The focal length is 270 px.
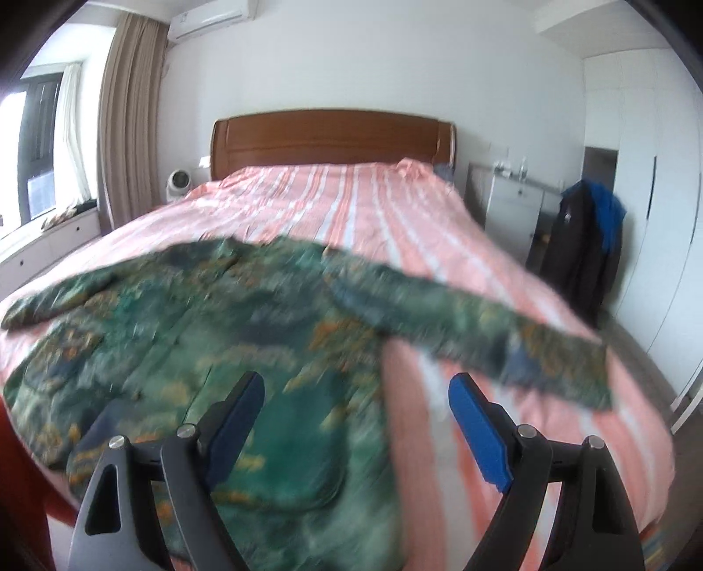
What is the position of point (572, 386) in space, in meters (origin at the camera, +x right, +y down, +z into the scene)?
(0.270, 0.105, 0.241)

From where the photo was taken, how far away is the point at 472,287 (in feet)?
1.713

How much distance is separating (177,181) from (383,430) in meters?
3.057

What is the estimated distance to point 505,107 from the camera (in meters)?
1.856

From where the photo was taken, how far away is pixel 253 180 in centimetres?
175.0

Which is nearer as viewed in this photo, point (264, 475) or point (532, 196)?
point (264, 475)

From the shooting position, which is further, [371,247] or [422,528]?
[371,247]

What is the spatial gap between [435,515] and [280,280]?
39.7cm

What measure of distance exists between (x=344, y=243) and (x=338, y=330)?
0.467 metres

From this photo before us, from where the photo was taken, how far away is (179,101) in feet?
6.211

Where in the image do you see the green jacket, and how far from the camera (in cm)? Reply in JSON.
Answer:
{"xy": [228, 333], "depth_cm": 31.0}

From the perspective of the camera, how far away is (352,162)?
6.647ft

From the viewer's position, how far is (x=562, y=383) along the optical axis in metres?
0.249

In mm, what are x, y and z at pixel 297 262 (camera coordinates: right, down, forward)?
(-107, -74, 513)

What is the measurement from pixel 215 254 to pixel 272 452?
1.648ft

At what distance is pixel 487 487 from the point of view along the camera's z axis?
0.174 meters

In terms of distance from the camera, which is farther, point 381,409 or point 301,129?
point 301,129

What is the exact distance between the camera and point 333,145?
198.0 cm
